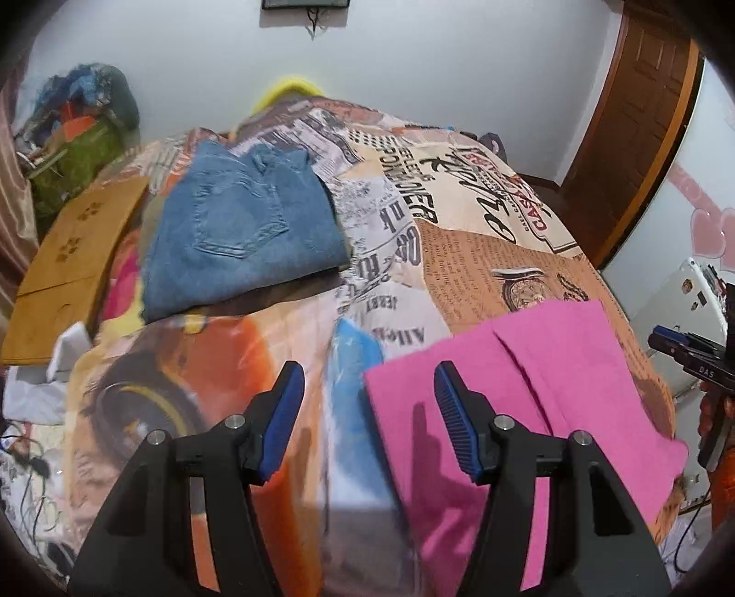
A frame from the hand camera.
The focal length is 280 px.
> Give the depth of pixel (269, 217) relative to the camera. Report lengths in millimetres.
Depth: 280 millimetres.
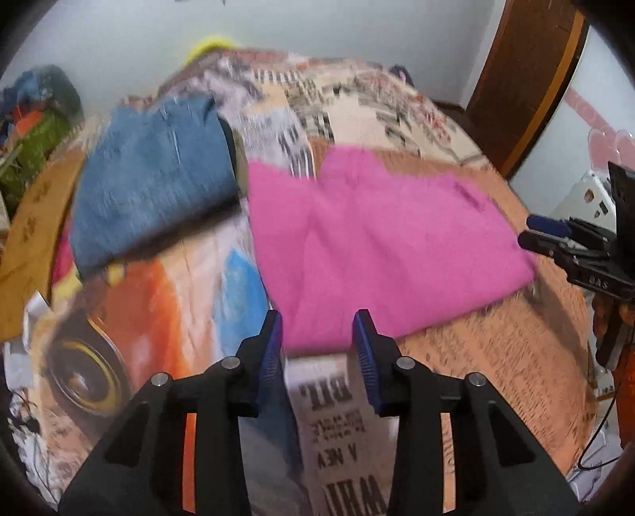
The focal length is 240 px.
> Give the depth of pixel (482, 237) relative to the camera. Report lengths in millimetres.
Depth: 187 millimetres.
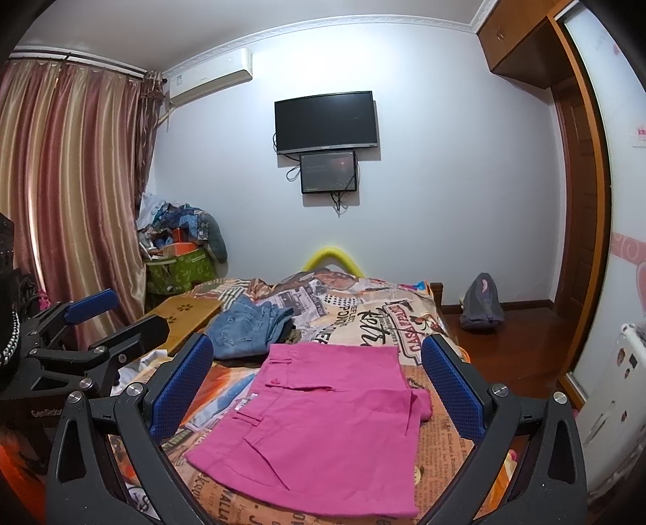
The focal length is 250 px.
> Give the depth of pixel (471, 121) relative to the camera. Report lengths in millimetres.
Depth: 1365 millimetres.
